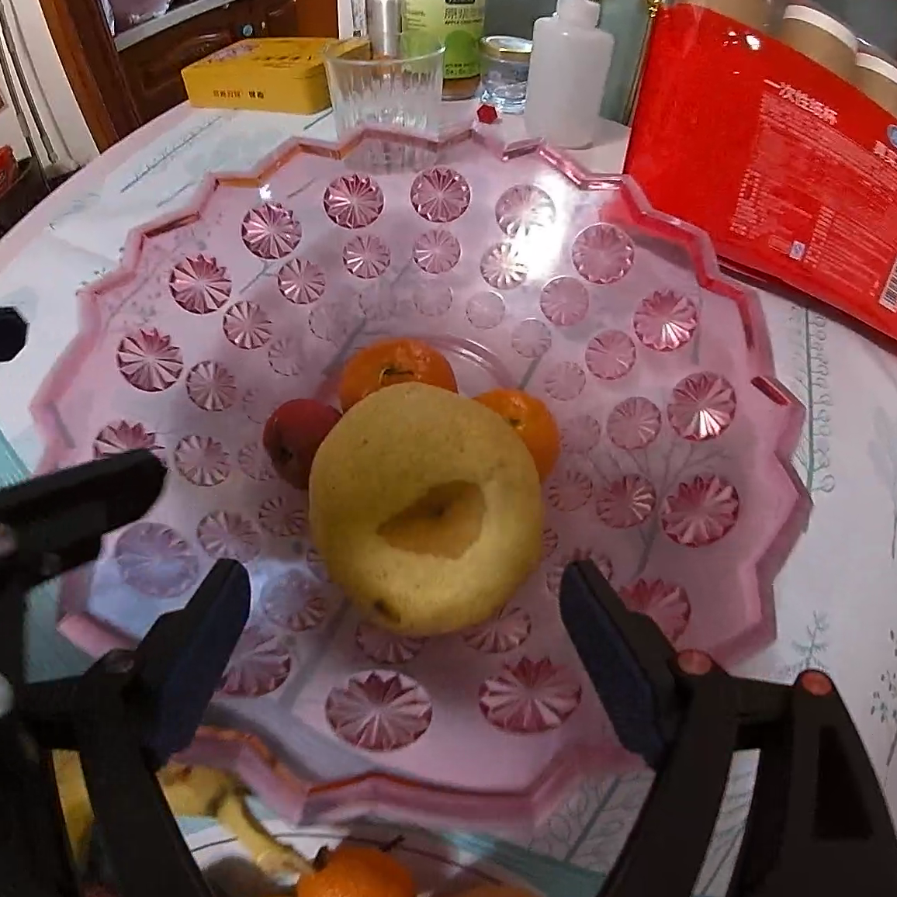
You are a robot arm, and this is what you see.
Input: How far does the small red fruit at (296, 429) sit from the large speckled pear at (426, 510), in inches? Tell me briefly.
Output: roughly 2.7 inches
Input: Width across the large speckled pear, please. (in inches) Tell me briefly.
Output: About 2.5 inches across.
